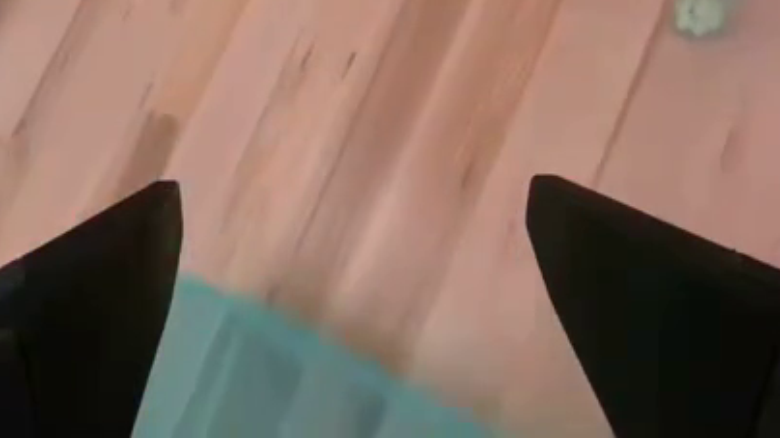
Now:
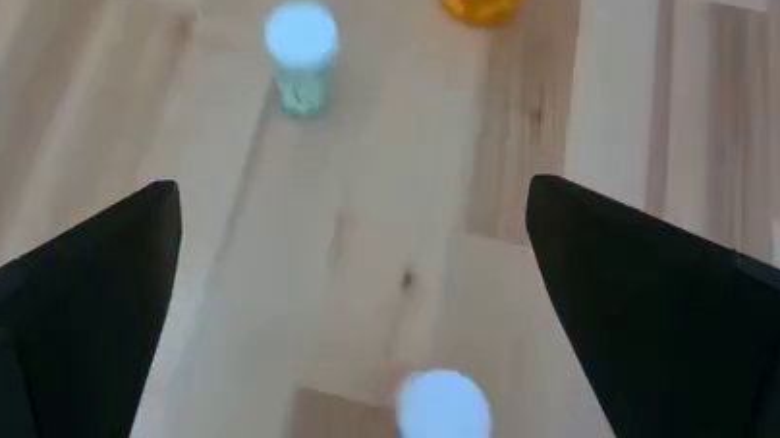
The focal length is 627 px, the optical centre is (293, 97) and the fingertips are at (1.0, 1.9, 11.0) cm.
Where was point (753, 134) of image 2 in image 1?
out of view
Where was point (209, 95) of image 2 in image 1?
[599, 14]
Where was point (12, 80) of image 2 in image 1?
out of view
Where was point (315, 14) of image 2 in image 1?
out of view
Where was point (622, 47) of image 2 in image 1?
out of view
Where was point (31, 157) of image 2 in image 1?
[435, 62]
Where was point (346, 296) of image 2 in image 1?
[733, 211]
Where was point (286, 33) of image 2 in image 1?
out of view
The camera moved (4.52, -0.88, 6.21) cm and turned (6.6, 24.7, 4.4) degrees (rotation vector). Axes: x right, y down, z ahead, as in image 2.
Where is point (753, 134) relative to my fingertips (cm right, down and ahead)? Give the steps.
Same point in image 1: out of view, so can't triangulate
Depth by eye ≈ 27.8 cm
Right of the camera ≈ 20.7 cm
Down from the camera ≈ 1.7 cm
Offset = (right, down, depth) - fingertips = (20.7, 1.7, 27.8) - (1.0, 1.9, 11.0) = (19.7, -0.2, 16.8) cm
Would the fingertips close on that exact spot? no
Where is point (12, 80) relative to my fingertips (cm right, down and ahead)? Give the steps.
Same point in image 1: out of view, so can't triangulate
Depth by eye ≈ 29.2 cm
Right of the camera = (x - centre x) * depth / focal length = (12 - 293) * 29.2 / 627 = -13.1 cm
Down from the camera = (y - centre y) * depth / focal length = (80 - 97) * 29.2 / 627 = -0.8 cm
Offset = (right, down, depth) - fingertips = (-13.1, -0.8, 29.2) - (1.0, 1.9, 11.0) = (-14.1, -2.7, 18.2) cm
Would the fingertips close on that exact spot? no
